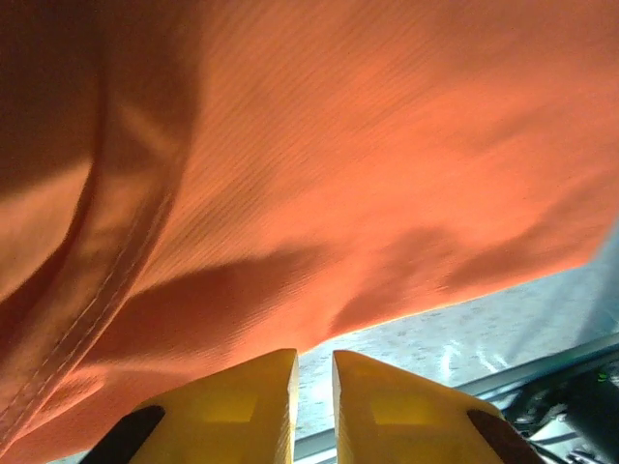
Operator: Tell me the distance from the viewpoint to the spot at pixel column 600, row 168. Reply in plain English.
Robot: The spot at pixel column 600, row 168 sits 0.188 m from the camera.
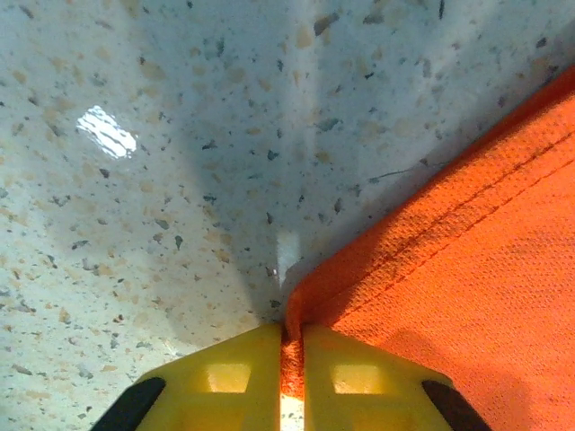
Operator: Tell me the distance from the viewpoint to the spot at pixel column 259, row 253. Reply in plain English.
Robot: The spot at pixel column 259, row 253 sits 0.081 m from the camera.
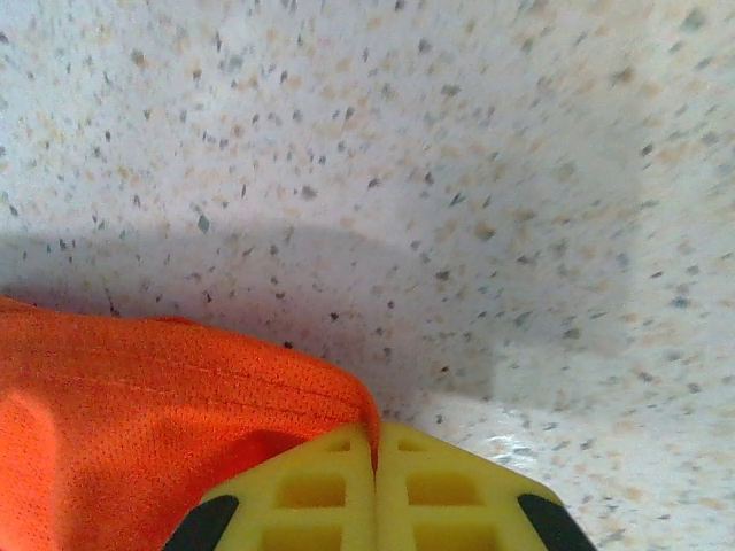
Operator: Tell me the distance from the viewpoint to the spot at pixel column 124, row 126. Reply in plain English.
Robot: The spot at pixel column 124, row 126 sits 0.110 m from the camera.
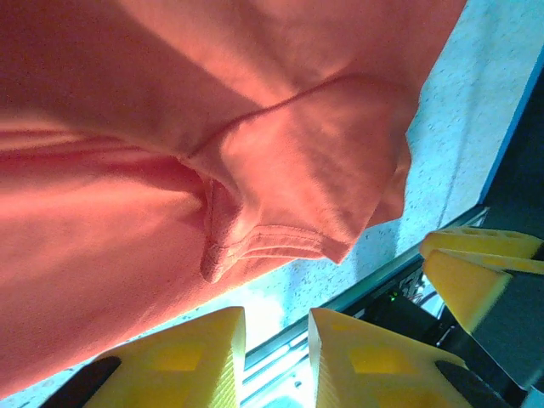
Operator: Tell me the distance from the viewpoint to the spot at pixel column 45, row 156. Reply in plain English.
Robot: The spot at pixel column 45, row 156 sits 0.114 m from the camera.
